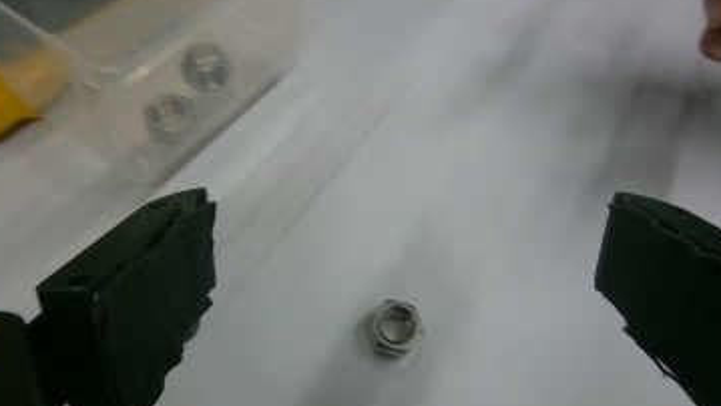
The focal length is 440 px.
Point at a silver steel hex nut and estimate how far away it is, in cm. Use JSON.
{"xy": [396, 330], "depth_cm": 18.4}
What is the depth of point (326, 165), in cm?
23.0
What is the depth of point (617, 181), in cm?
24.7
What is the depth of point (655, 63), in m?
0.306
